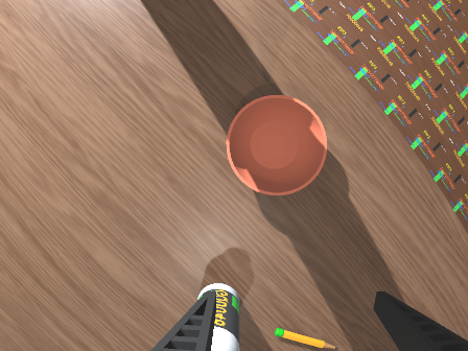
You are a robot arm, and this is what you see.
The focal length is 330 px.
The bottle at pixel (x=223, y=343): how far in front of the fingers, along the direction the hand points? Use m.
About 0.125 m.
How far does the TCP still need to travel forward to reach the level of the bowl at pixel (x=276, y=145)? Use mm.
About 236 mm.
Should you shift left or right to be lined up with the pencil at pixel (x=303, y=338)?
Right.
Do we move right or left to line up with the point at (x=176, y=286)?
Left.
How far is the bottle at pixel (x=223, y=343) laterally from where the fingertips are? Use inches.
Left 1.6 in.
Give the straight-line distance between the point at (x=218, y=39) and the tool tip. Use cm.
About 30.4 cm.
